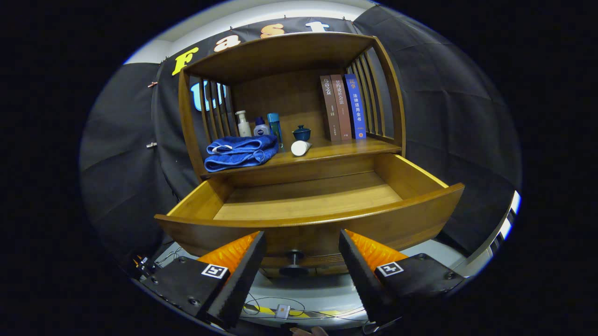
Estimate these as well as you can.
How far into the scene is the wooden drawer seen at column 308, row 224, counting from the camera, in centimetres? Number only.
14.0
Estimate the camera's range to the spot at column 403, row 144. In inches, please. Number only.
11.9
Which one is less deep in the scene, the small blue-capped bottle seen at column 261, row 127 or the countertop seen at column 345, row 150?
countertop
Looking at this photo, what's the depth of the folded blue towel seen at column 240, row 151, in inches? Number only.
13.5
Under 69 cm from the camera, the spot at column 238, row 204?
yes
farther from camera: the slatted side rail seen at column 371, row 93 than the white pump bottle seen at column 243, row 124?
no
